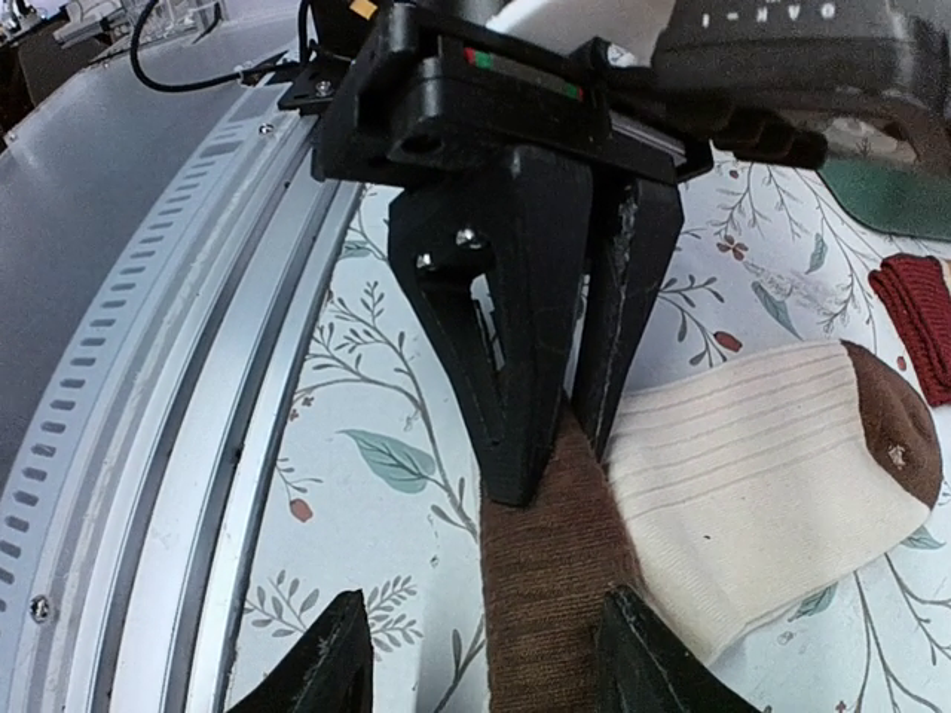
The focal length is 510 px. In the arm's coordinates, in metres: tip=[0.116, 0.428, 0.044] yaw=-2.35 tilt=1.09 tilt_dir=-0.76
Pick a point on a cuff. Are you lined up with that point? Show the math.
Cuff: pixel (557, 578)
Going straight down, the gripper lands at: (486, 616)
Gap right in the image ≈ 0.016 m
Gap up in the image ≈ 0.007 m
Image right, in the arm's axes = (cos(yaw), sin(yaw)) = (cos(-2.35), sin(-2.35)) = (-0.703, -0.711)
Image up, in the arm's axes = (-sin(yaw), cos(yaw)) = (0.711, -0.703)
Move = gap right · image right + gap up · image up = 0.016 · (-0.703, -0.711) + 0.007 · (0.711, -0.703) = (-0.006, -0.016) m
Target = tip + move = (0.116, 0.428) + (-0.006, -0.016) = (0.110, 0.412) m
Length of the move = √((-0.006)² + (-0.016)²) = 0.017 m
Lined up (within 0.02 m)? 0.017 < 0.02, so yes
